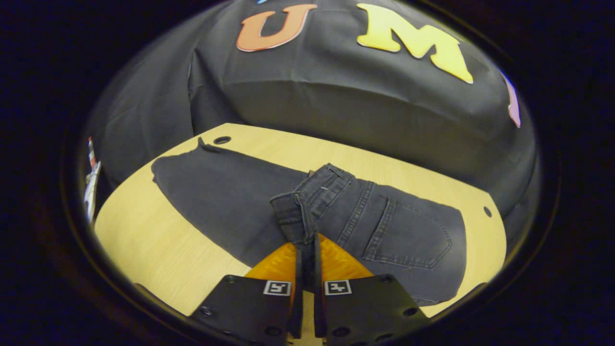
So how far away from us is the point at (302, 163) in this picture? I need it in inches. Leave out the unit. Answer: 15.1
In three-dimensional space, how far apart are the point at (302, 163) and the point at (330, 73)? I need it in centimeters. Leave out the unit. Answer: 37.3
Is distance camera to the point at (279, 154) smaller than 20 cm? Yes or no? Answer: no
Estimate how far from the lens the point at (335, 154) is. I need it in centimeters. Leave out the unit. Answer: 45.0
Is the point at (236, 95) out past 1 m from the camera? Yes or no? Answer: no
